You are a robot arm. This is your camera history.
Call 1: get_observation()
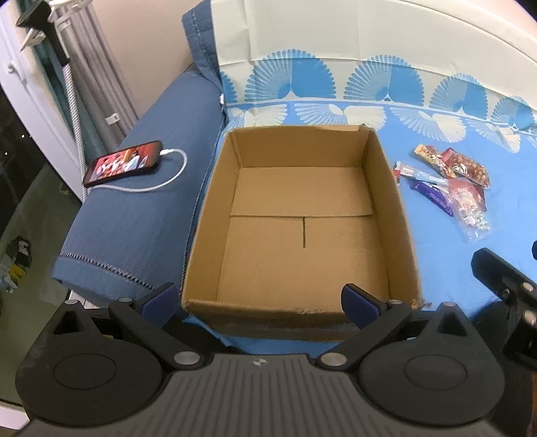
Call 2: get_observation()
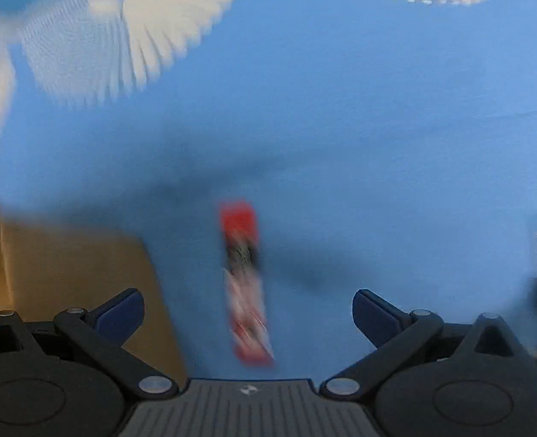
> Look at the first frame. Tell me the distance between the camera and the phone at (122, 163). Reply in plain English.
Estimated at 37.7 cm.
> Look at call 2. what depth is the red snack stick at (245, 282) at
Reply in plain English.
19.9 cm or so.
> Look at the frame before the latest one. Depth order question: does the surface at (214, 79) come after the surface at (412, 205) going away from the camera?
yes
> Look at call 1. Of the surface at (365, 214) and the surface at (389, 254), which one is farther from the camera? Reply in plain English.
the surface at (365, 214)
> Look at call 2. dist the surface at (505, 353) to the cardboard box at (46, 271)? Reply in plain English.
Around 17.9 cm, point to point.
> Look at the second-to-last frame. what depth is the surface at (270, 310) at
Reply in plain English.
The depth is 25.0 cm.
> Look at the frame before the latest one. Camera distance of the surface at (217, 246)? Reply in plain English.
Around 38.5 cm.
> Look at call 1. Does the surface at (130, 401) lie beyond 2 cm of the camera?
yes
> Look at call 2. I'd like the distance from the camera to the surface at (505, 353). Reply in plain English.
Its depth is about 6.8 cm.
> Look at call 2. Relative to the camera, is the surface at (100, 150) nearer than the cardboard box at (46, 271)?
no
